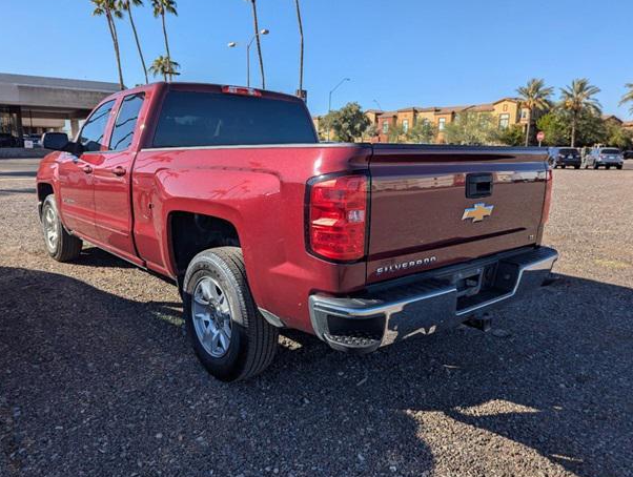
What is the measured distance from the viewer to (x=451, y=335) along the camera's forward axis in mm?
3895

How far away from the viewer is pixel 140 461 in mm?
2323

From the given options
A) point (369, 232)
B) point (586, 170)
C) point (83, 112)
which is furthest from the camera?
point (83, 112)

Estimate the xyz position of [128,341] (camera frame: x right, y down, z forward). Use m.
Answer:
(-1.48, 0.81, 3.62)

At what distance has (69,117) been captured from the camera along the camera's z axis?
51434 millimetres

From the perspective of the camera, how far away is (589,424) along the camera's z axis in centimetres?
272

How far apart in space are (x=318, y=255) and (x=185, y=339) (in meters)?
1.92

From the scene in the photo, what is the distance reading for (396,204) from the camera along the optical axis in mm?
2344

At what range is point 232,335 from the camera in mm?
2876

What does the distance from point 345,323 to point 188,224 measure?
1787mm

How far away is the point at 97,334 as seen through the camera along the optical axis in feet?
12.3

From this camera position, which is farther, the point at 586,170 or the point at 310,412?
the point at 586,170

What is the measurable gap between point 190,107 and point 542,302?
12.7ft

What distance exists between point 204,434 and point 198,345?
80cm

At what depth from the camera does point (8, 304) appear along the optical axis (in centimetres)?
436

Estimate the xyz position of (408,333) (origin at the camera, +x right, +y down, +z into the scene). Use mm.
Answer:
(470, 486, 2361)

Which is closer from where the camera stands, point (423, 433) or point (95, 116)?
point (423, 433)

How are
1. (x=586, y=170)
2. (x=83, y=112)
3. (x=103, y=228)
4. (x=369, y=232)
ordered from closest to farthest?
(x=369, y=232) → (x=103, y=228) → (x=586, y=170) → (x=83, y=112)

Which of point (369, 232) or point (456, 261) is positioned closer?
point (369, 232)

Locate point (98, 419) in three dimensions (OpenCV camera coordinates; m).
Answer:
(-1.26, 1.04, 2.65)

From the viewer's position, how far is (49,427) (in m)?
2.57

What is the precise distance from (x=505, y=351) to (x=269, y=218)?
7.57 feet

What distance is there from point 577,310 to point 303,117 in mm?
3299
